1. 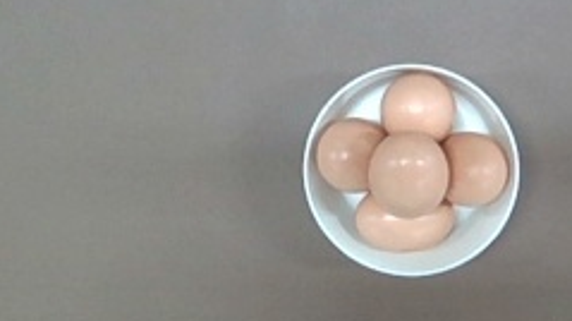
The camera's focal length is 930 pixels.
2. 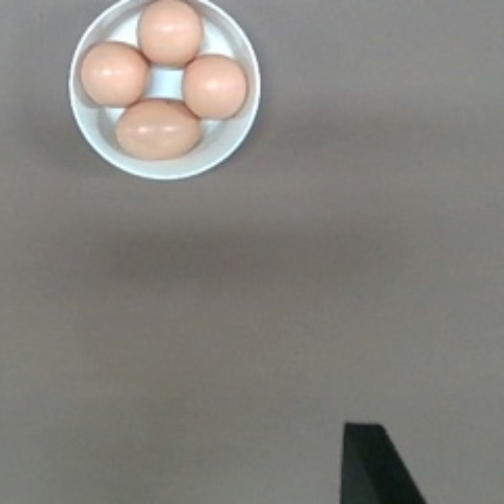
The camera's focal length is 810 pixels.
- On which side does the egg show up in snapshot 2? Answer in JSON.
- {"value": "left"}
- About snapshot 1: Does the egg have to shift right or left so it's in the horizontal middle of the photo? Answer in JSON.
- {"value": "left"}
